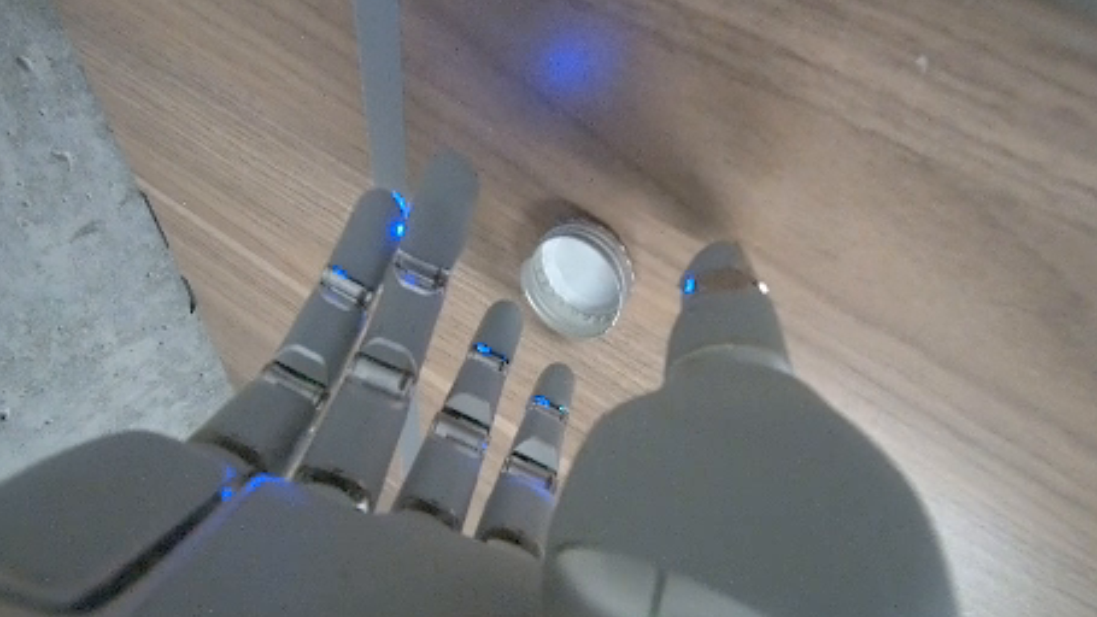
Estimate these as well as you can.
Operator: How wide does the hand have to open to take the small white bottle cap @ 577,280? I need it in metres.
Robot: 0.035 metres
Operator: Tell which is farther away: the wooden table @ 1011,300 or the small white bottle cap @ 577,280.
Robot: The small white bottle cap
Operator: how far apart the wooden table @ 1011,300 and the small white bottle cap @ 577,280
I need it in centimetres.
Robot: 11.5 centimetres
